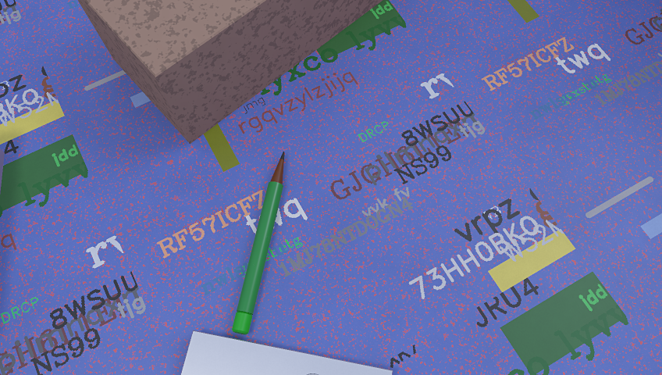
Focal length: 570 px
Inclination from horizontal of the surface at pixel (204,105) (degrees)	90 degrees
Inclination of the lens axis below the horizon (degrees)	67 degrees
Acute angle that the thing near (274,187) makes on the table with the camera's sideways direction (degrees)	79 degrees
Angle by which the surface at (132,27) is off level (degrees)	0 degrees
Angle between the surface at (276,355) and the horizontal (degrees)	0 degrees
